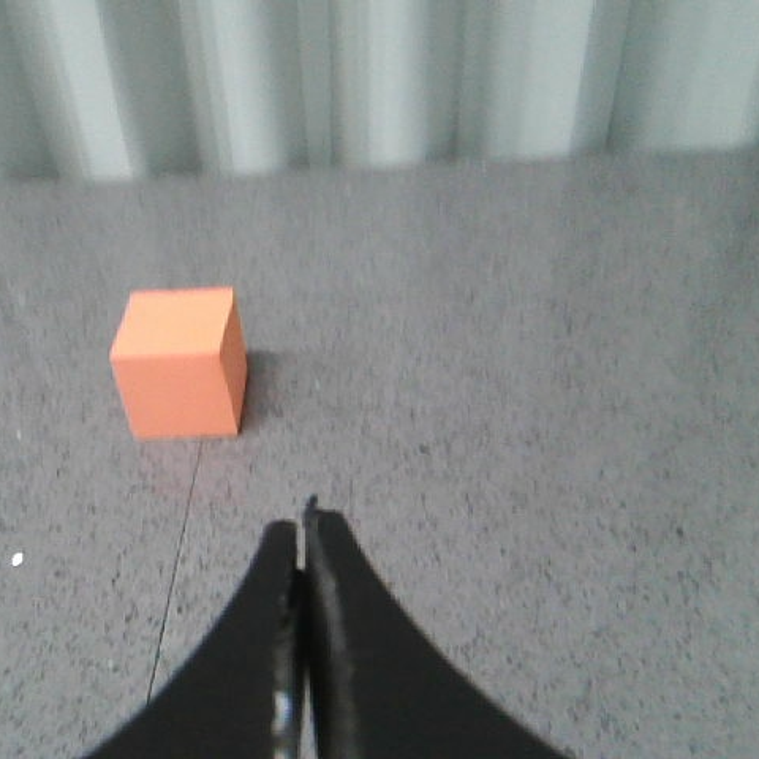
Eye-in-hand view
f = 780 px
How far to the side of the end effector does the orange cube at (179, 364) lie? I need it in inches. left: 2.5
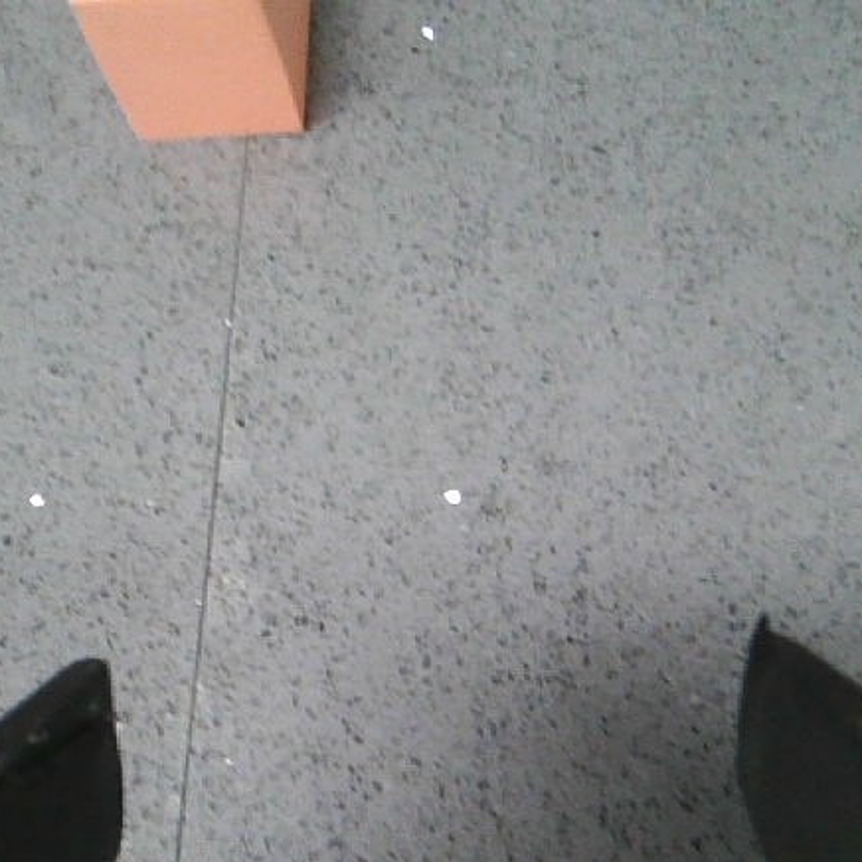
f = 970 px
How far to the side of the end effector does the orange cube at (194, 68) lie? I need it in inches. left: 3.0
